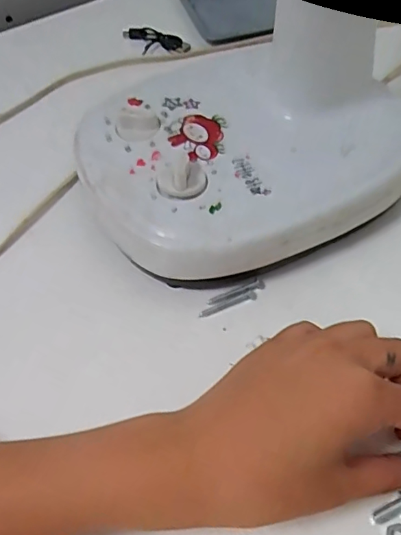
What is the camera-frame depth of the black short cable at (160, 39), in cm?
49.7
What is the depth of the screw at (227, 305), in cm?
30.6
